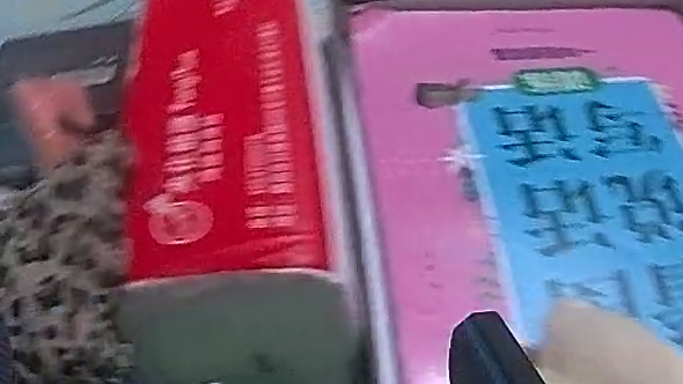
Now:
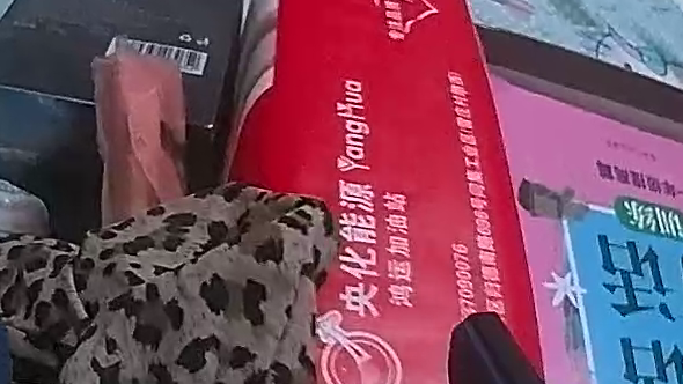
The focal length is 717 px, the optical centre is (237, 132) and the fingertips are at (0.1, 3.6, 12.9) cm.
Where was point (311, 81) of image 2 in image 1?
[160, 61]
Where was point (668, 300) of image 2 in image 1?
[573, 144]
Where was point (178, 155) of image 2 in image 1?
[85, 134]
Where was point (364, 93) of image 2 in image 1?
[197, 57]
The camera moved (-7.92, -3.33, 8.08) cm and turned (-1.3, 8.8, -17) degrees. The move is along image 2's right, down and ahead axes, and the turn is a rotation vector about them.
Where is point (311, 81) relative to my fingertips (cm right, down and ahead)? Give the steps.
Same point in image 1: (160, 61)
Lens distortion: small
Corrected for the turn = (160, 61) rotated by (1.3, -8.8, 17) degrees = (75, 6)
Shift in x = 75 - 311 = -236 px
Pixels from centre = 75 - 237 = -162 px
Depth = (focal length · move right - pixels from centre · move ahead) / shift = (717 · (-7.92) - (-162) · 8.08) / (-236) = (-5678.64 - (-1308.96)) / (-236) = -4369.68 / (-236) = 18.5 cm
Right of the camera = (x - centre x) · depth / focal length = (311 - 237) · 18.5 / 717 = 1.9 cm
Down from the camera = (y - centre y) · depth / focal length = (81 - 132) · 18.5 / 717 = -1.3 cm
Offset = (right, down, depth) - fingertips = (1.9, -1.3, 18.5) - (0.1, 3.6, 12.9) = (1.8, -4.9, 5.6) cm
Between the fingers? no
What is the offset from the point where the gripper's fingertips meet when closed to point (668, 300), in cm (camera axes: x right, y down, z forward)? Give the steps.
Same point in image 1: (573, 144)
Lens distortion: too large to triangulate
Depth by eye ≈ 25.8 cm
Right of the camera ≈ 18.3 cm
Down from the camera ≈ 7.1 cm
Offset = (right, down, depth) - fingertips = (18.3, 7.1, 25.8) - (0.1, 3.6, 12.9) = (18.2, 3.5, 12.9) cm
Between the fingers? no
